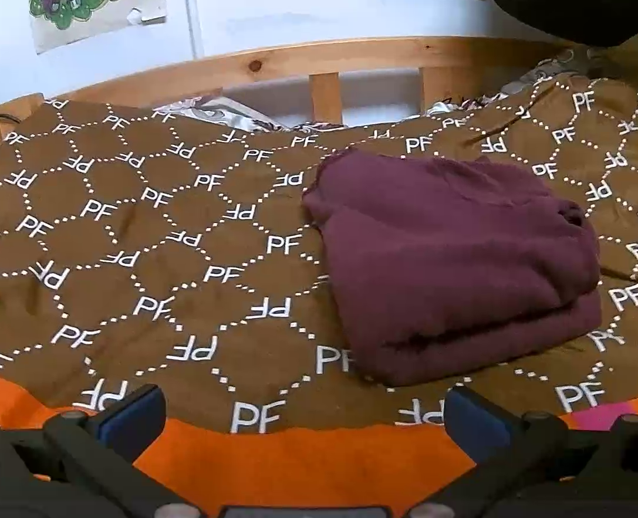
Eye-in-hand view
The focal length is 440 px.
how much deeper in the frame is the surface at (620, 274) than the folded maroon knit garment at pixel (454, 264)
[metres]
0.064

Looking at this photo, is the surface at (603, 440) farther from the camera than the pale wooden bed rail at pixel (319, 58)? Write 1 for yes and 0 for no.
0

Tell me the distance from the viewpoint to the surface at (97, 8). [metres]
0.597

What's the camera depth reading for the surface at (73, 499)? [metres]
0.054

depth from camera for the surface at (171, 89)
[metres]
0.631

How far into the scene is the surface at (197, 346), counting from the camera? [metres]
0.294

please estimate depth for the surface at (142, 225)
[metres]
0.419

